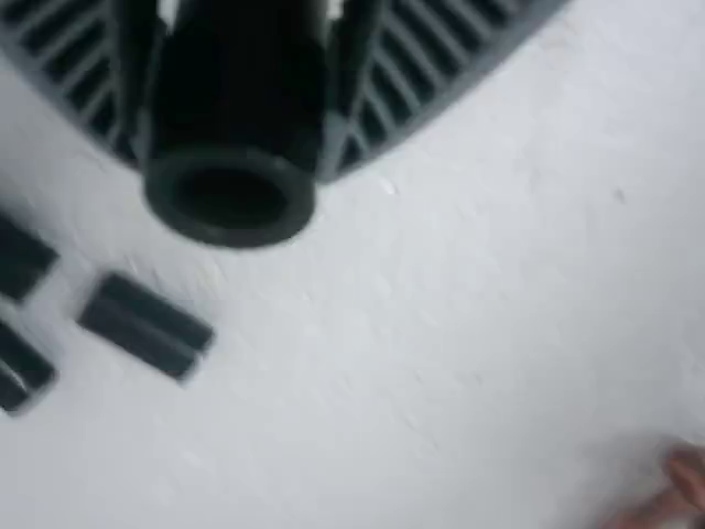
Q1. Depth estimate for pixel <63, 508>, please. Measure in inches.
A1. ~9.0 inches

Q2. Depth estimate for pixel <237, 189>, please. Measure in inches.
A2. ~3.5 inches

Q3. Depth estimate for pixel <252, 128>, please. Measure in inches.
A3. ~3.0 inches

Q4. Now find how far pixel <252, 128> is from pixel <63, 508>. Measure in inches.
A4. ~9.2 inches

